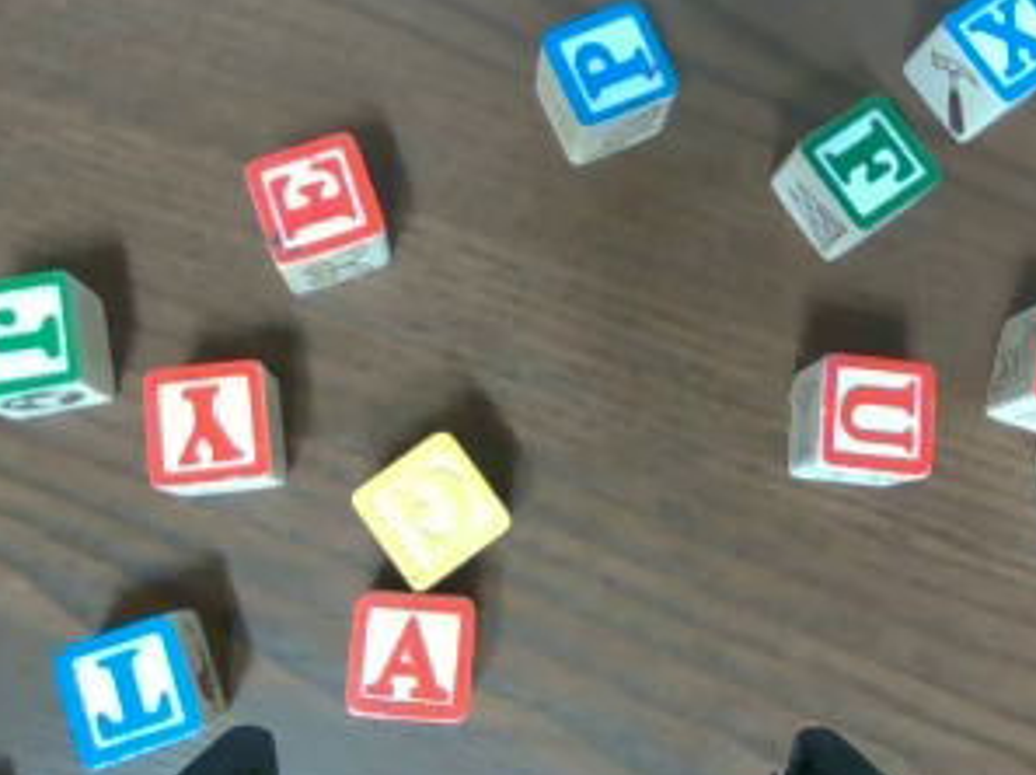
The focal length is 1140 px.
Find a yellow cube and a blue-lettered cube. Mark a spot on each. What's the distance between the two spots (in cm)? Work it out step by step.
Yellow cube: pixel (430, 511), depth ≈ 28.5 cm
Blue-lettered cube: pixel (995, 47), depth ≈ 31.4 cm
Offset in the image plane ≈ 19.9 cm
Depth offset = 31.4 − 28.5 = 2.9 cm
Distance = √(offset in the image plane² + depth offset²) = √(19.9² + 2.9²) = 20.1 cm
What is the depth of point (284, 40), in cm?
33.5
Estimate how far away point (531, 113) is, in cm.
33.5
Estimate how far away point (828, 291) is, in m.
0.331
